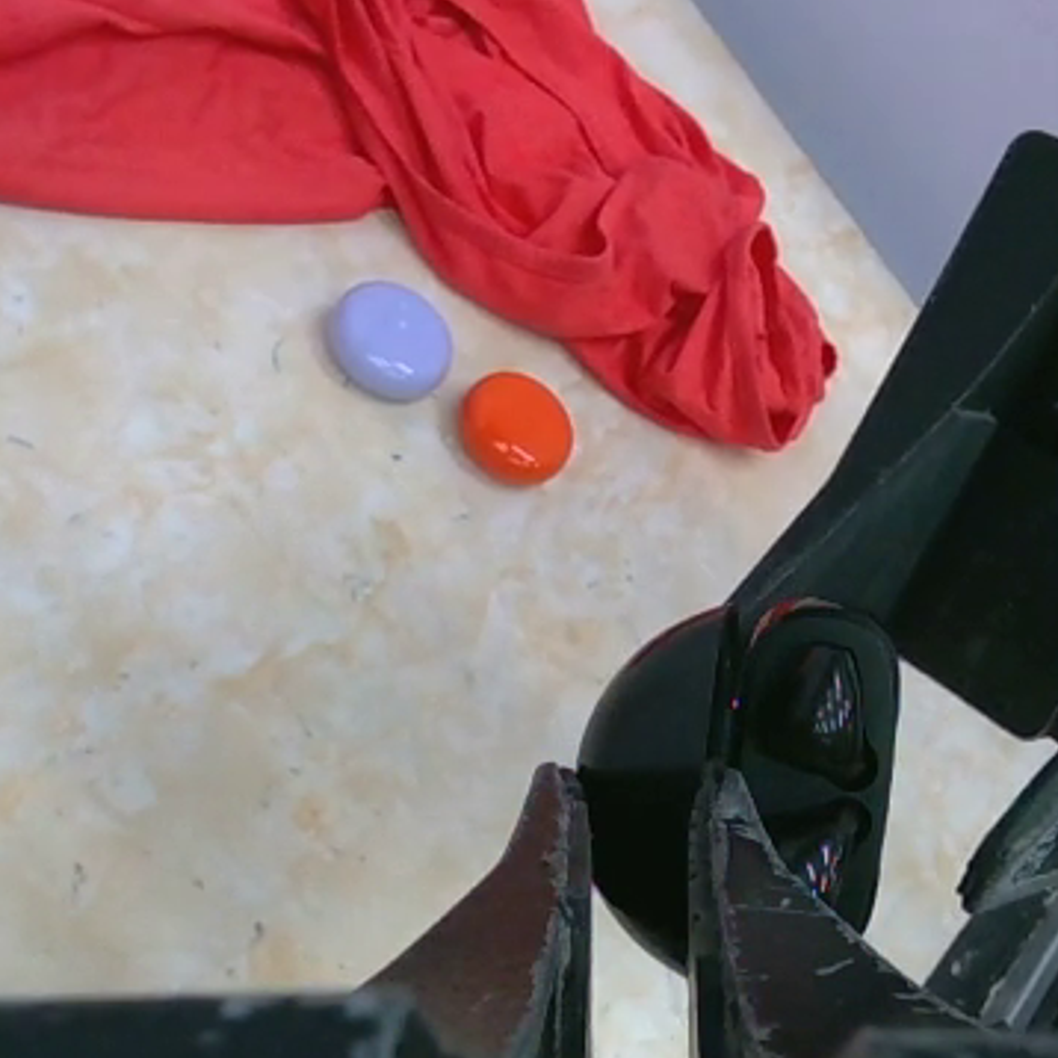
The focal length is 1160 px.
I need the width of the orange disc at [515, 427]. Measure in centimeters. Just the number.
4.6

I need the width of the lilac disc at [388, 341]. Measure in centimeters. Just the number.
4.9

How far would I have to move to get from the orange disc at [515, 427] to the lilac disc at [388, 341] in a straight line? Measure in centimeters. Just the number.
5.9

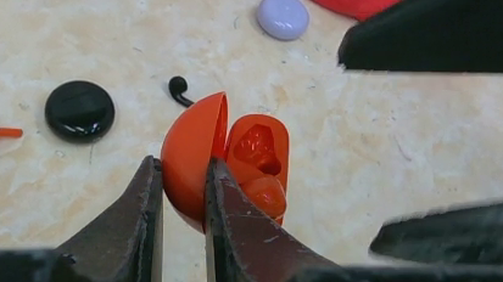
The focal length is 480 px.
I need the width of the black puck at [78, 108]. Measure in centimeters. Just the number.
4.7

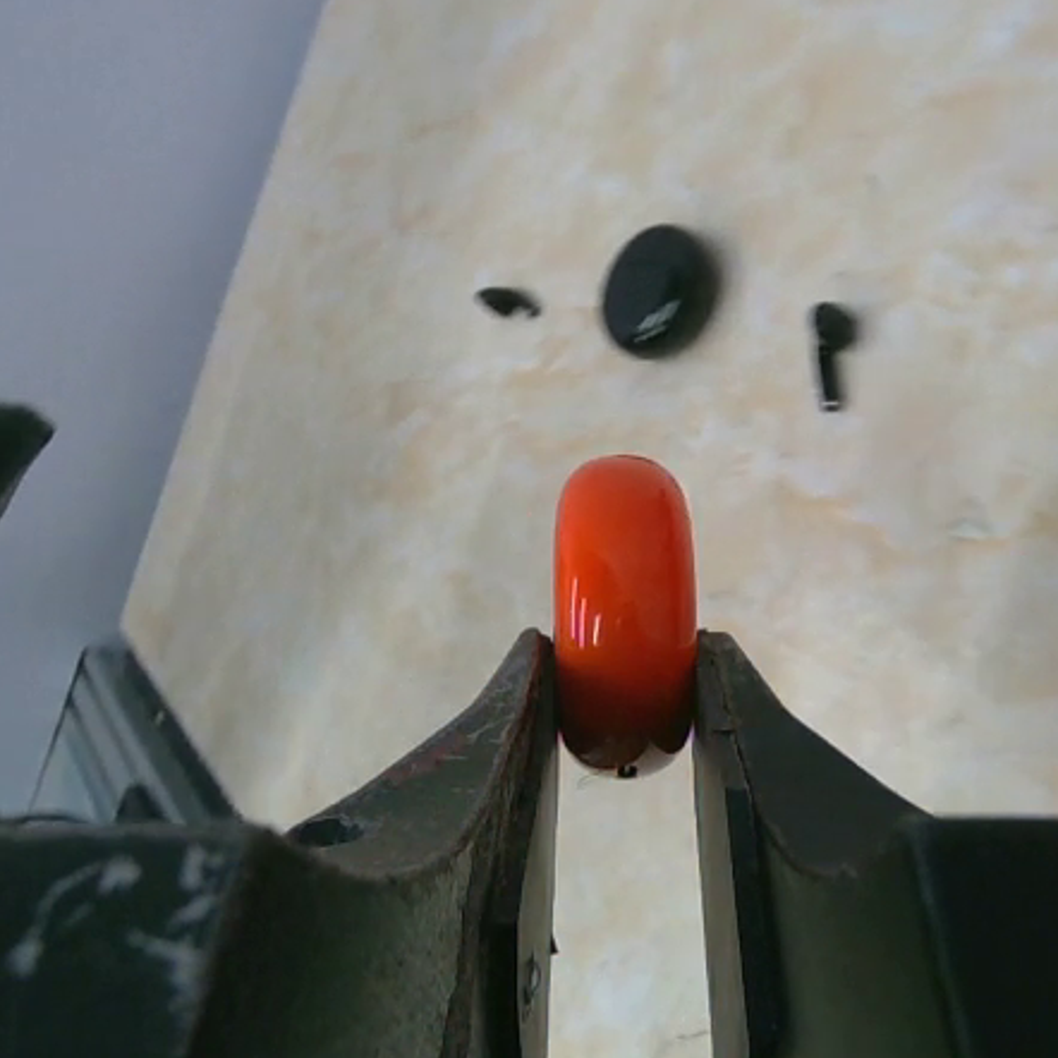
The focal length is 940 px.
I need the width of the red disc at [625, 587]. Measure in centimeters. Just the number.
1.9

